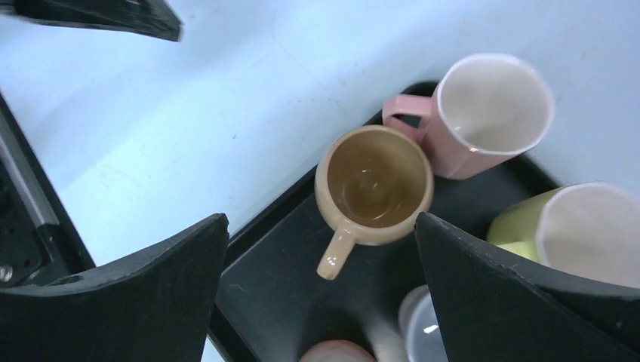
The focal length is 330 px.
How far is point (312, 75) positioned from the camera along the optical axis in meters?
0.372

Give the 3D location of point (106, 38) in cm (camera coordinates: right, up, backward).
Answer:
(-26.7, 17.8, -39.7)

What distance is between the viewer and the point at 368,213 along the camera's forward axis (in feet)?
1.053

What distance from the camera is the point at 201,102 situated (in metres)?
0.371

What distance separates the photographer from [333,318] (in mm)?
312

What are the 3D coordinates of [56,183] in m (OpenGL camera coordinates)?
(-0.296, -0.001, -0.358)

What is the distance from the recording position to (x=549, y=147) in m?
0.342

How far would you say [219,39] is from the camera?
0.388 meters

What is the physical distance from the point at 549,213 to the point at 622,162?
18.7 centimetres

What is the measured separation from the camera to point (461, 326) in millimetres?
103

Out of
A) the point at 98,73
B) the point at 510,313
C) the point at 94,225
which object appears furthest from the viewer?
the point at 98,73

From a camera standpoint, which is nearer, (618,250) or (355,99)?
(618,250)

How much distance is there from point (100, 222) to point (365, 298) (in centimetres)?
29.0

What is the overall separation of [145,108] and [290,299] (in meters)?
0.270

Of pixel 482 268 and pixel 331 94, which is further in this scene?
pixel 331 94

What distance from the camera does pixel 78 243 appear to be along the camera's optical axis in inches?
13.57

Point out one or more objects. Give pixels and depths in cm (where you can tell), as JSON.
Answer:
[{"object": "grey cup", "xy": [423, 324]}, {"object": "yellow-green mug", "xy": [573, 225], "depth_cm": 23.0}, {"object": "beige mug", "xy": [373, 181], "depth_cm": 31.8}, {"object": "pink mug", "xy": [484, 113]}, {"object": "black tray", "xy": [286, 302], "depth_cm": 31.7}]

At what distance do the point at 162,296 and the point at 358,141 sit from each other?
0.699 ft
